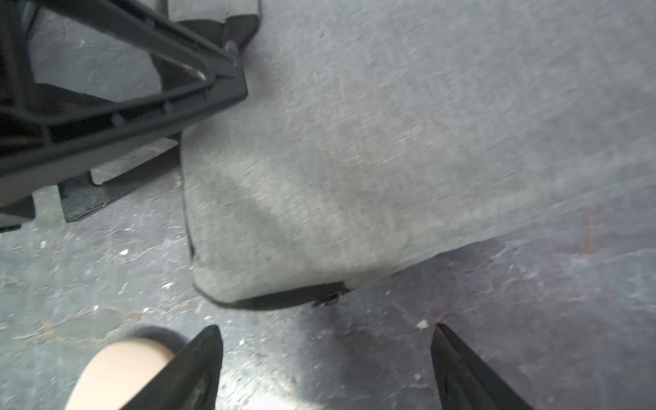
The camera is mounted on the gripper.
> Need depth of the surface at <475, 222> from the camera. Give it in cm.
Somewhere near 9.8 centimetres.
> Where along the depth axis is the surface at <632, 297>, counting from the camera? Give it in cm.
11.0 centimetres.
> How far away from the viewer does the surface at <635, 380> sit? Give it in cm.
I'd estimate 10.5 centimetres.
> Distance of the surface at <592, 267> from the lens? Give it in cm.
The surface at <592, 267> sits about 11.6 centimetres away.
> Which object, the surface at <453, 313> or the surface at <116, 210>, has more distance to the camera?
My answer is the surface at <116, 210>.
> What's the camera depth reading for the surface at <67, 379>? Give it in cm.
Estimated at 15.9 centimetres.
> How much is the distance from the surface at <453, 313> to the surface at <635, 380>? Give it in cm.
It comes to 6.9 centimetres.
